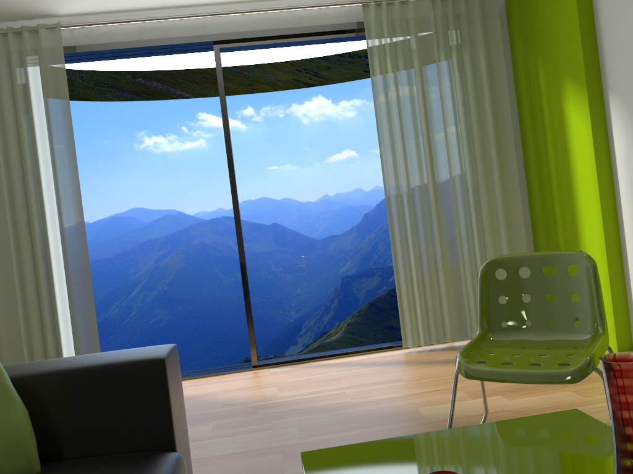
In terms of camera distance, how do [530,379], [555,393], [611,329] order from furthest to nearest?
1. [611,329]
2. [555,393]
3. [530,379]

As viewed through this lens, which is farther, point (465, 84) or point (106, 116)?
point (106, 116)

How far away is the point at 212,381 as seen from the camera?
382cm

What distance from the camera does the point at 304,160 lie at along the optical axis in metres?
10.3

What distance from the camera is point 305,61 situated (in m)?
10.2

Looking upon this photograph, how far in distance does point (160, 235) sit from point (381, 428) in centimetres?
796

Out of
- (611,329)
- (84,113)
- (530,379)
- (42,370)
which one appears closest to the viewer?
(42,370)

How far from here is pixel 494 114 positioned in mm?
4065

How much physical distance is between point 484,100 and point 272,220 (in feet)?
21.4

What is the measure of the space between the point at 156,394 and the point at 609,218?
9.47ft

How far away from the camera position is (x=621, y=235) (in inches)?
131

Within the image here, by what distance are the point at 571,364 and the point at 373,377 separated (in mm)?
1766

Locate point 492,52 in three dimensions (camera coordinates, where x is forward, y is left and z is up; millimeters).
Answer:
(4083, -1310, 1379)

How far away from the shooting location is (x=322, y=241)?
10272 mm

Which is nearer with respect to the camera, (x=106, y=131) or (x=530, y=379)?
(x=530, y=379)

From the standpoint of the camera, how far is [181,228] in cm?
994

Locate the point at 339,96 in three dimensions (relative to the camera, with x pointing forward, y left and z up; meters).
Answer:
(10.21, -0.42, 2.62)

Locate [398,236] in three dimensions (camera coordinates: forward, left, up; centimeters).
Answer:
(400, -60, 0)

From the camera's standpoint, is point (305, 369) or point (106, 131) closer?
point (305, 369)

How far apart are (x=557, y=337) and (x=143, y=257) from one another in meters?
8.58

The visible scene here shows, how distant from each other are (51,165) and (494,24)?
335cm

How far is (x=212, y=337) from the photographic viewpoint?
1003 centimetres

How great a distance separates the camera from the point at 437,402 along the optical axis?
2.82 meters
